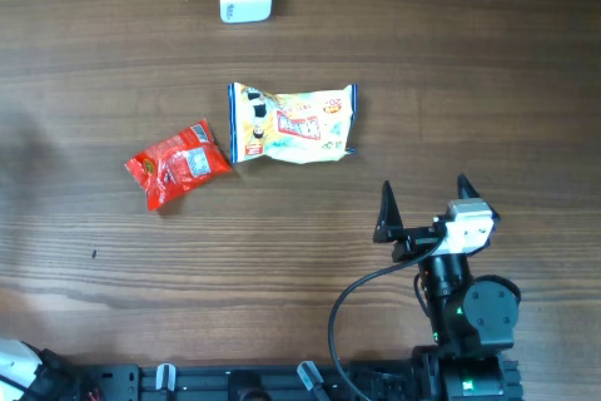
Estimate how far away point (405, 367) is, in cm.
72.8
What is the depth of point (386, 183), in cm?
73.9
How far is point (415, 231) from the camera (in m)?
0.687
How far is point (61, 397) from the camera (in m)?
0.737
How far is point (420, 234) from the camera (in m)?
0.686
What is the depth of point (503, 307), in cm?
58.8
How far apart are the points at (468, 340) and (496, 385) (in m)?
0.071
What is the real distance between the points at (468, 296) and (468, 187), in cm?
18.4
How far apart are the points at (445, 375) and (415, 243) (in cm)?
14.9
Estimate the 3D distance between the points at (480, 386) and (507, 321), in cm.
9.3
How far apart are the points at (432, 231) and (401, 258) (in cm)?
6.0
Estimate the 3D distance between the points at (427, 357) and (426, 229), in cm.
14.8
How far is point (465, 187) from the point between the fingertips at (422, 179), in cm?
5.3
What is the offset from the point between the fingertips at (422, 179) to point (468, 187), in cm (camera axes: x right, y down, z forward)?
5.1, 0.9, -2.2
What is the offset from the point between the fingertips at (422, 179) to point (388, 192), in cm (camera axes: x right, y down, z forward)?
-5.1, 1.6, -2.2
